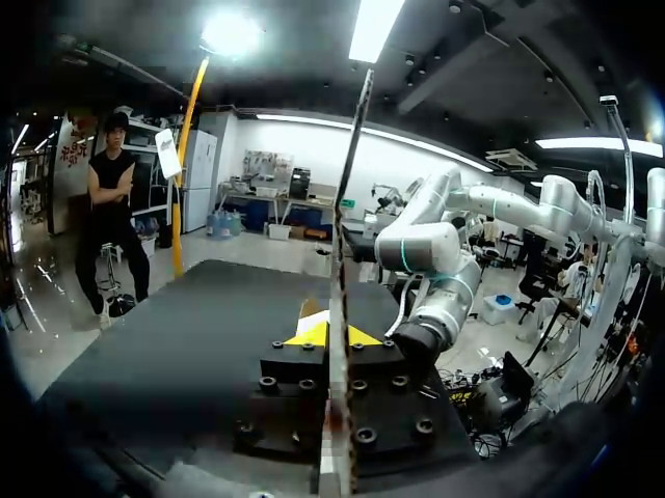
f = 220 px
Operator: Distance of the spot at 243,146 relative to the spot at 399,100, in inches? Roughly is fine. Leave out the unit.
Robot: 140
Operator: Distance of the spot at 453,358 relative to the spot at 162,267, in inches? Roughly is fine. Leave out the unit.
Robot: 125
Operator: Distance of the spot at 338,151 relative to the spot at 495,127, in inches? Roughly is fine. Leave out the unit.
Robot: 148
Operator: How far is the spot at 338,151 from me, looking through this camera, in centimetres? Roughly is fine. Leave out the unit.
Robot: 460
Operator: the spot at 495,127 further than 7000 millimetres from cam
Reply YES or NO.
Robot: NO
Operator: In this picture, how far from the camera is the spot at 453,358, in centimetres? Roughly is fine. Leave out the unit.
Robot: 141
